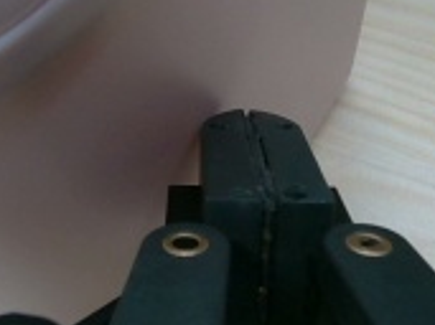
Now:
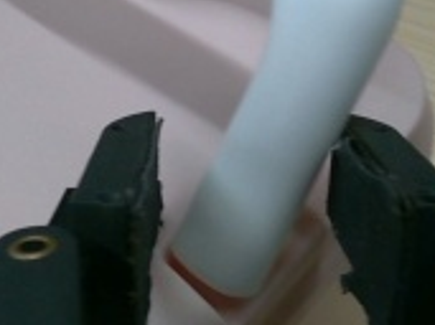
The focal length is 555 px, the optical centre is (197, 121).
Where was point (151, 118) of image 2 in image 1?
moved
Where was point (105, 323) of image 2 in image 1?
on the gripper
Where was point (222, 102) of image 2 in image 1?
out of view
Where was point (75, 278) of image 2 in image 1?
on the gripper
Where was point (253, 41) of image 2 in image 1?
out of view
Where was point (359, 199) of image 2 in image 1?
on the gripper
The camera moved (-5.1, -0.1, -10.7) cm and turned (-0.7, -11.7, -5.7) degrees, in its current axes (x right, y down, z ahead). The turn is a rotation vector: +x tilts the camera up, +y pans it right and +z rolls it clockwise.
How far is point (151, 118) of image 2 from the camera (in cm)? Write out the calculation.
Match in image 1: it moved, so can't triangulate
Depth by eye ≈ 10.2 cm
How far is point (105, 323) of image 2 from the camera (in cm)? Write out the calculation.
Match in image 1: it moves with the camera, so can't triangulate
Depth by eye ≈ 7.8 cm
